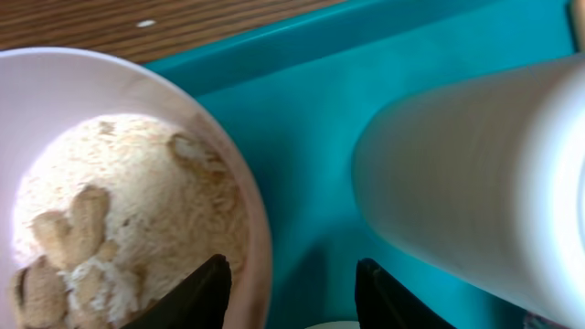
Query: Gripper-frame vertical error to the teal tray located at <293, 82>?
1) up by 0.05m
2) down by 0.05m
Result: 1
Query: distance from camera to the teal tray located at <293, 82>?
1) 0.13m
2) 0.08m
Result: 1
